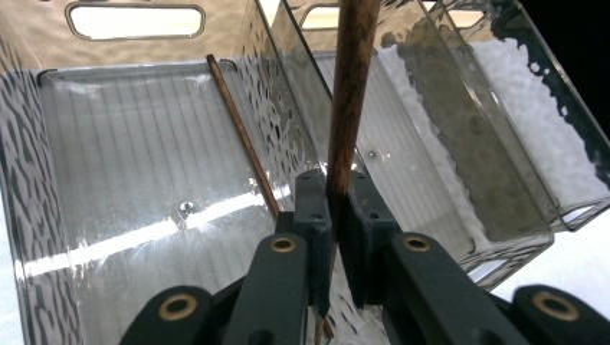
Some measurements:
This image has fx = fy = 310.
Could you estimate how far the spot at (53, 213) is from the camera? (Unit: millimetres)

184 mm

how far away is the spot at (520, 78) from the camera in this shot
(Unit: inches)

16.0 in

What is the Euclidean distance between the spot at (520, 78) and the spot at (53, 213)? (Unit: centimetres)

50.8 cm

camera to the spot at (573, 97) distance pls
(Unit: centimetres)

36.5 cm

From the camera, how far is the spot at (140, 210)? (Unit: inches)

8.5 in

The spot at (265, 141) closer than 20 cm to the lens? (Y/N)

N

